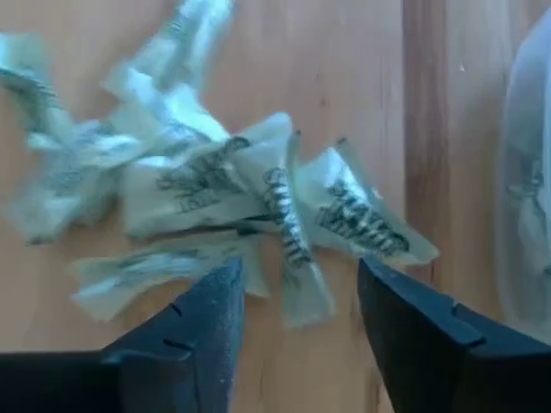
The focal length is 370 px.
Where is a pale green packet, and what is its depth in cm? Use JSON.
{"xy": [265, 164], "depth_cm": 12.4}
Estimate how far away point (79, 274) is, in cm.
12.7
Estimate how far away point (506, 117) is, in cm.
14.1
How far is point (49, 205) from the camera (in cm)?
11.5
